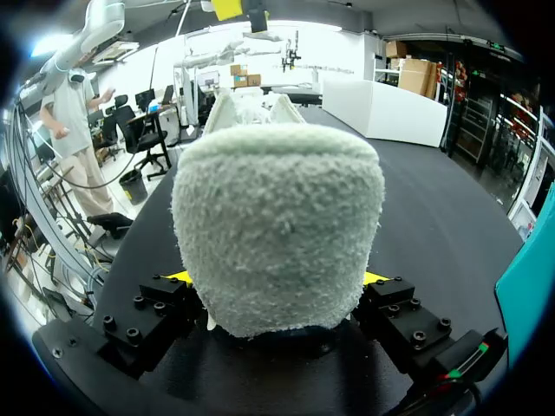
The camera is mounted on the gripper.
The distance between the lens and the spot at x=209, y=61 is 1.275 m.
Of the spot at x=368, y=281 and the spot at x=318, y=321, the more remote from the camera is the spot at x=368, y=281.
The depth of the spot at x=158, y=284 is 0.065 m.
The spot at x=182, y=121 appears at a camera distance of 1.723 m.
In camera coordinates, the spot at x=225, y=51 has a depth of 1.082 m.
